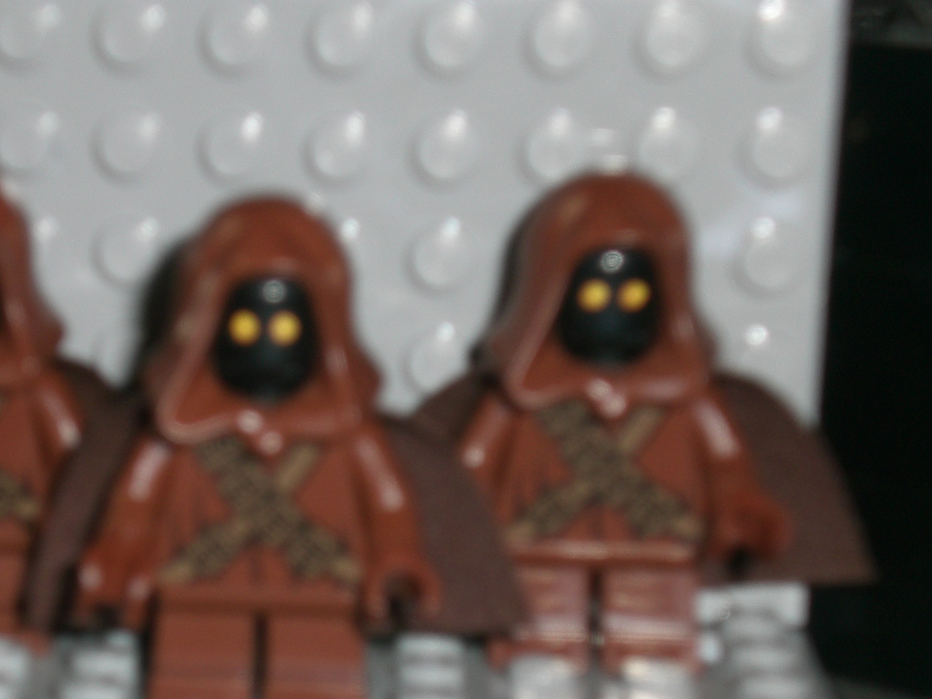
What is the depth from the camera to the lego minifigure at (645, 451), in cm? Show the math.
Edge pixels: (507, 268), (696, 649)
True size parallel to the image plane ≈ 3.1 cm
Size in the image = √((696 - 507)² + (649 - 268)²) = 425 px
Focal length ≈ 3470 px
Depth = focal length × true size / size in the image = 3470 × 3.1 / 425 = 25.3 cm
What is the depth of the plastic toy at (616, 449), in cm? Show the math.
Edge pixels: (509, 259), (695, 644)
True size parallel to the image plane ≈ 3.1 cm
Size in the image = √((695 - 509)² + (644 - 259)²) = 428 px
Depth = focal length × true size / size in the image = 3470 × 3.1 / 428 = 25.1 cm
